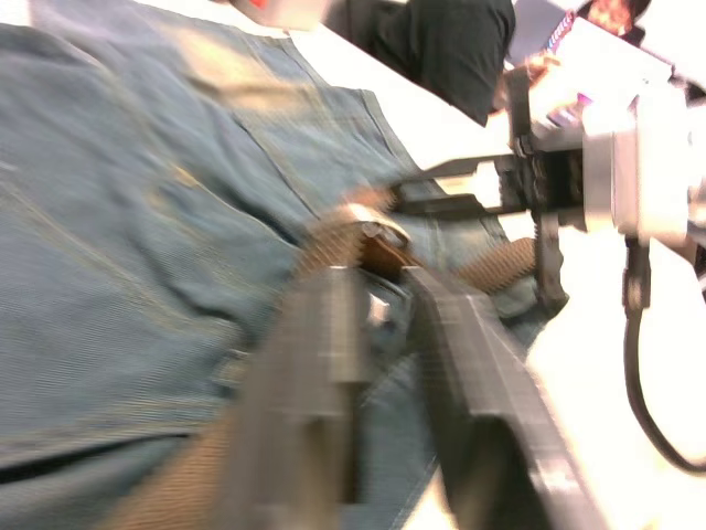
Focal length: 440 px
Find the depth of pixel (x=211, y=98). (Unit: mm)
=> 335
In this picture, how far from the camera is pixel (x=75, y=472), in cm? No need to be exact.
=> 13
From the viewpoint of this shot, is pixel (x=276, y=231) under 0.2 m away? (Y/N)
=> N
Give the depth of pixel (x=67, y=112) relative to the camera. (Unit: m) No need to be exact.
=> 0.24
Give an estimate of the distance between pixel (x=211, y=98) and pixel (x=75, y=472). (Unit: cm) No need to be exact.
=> 28
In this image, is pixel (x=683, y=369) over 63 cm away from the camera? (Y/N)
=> N
